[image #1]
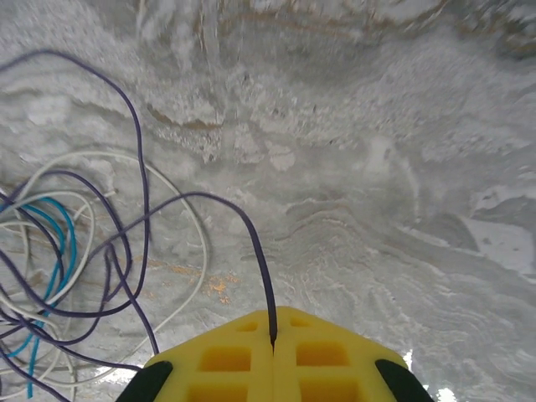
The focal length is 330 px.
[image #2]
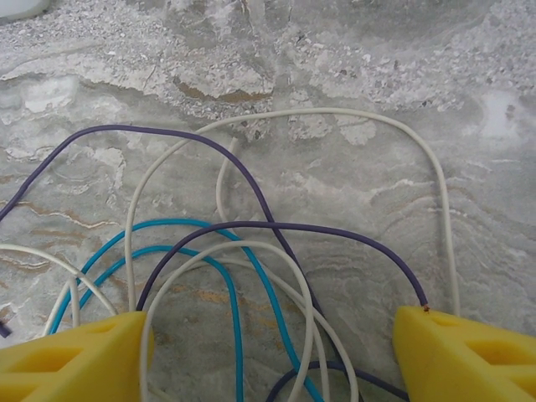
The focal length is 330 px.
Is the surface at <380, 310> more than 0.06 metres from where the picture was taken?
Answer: Yes
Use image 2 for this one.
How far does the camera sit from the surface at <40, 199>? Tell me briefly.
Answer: Maybe 0.124 metres.
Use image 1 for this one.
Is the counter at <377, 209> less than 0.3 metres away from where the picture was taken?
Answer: Yes
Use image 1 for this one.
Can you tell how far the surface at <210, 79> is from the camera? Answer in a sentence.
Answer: The surface at <210, 79> sits about 0.162 metres away.
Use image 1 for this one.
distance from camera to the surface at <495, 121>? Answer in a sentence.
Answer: It's about 0.149 metres away.
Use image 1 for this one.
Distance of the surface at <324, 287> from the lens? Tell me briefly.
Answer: Around 0.156 metres.
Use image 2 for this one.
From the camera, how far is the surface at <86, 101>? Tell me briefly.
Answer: Approximately 0.132 metres.
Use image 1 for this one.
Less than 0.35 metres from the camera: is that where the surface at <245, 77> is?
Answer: Yes
